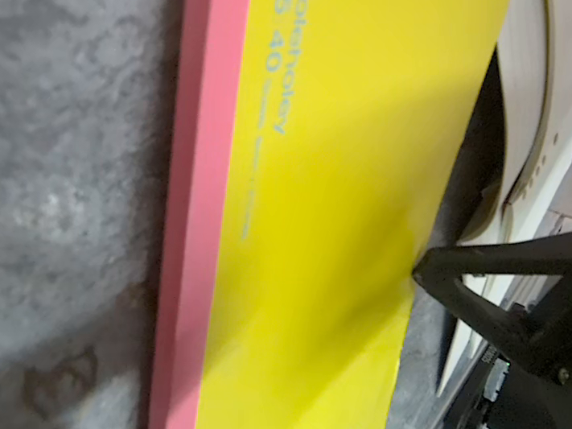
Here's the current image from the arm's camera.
From the lens, point (246,383) is about 13 cm away.
Point (224,170) lies at a distance from point (348,412) of about 14 cm.
Of point (347,179) and point (348,412), the one in front from the camera's view is point (347,179).
The nearer to the camera, of point (215,67) and point (281,200), is point (215,67).
Point (224,170) has a depth from the camera of 9 cm.
Measured from the camera, point (270,57) is 9 cm away.
Point (270,57) and point (347,179) sit about 5 cm from each other.
